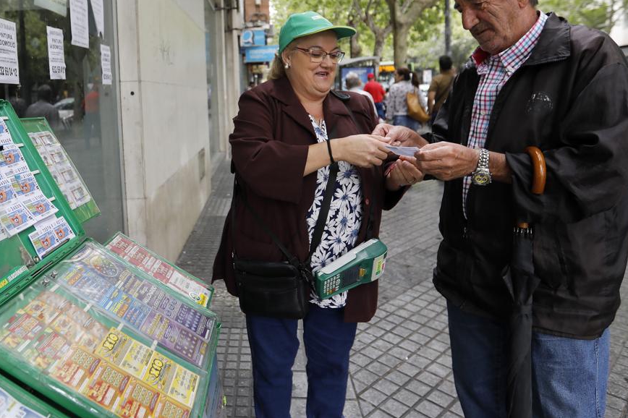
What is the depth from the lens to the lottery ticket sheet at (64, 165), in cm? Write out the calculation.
Edge pixels: (40, 131), (83, 205)
Physical span across the line of sight ≈ 31.0 cm
Apparent span = √((83 - 40)² + (205 - 131)²) = 86 px
Focal length ≈ 540 px
Distance = focal length × physical span / apparent span = 540 × 31.0 / 86 = 194.7 cm
